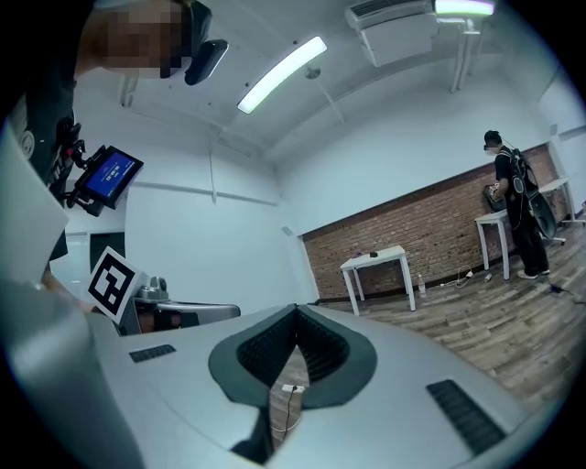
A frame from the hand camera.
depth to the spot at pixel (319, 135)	232 cm.
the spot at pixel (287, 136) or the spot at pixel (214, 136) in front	The spot at pixel (214, 136).
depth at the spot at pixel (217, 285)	143 cm.
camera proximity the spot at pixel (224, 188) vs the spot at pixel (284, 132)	The spot at pixel (224, 188).
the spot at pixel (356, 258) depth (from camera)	200 cm.
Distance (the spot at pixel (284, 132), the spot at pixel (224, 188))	161 cm.
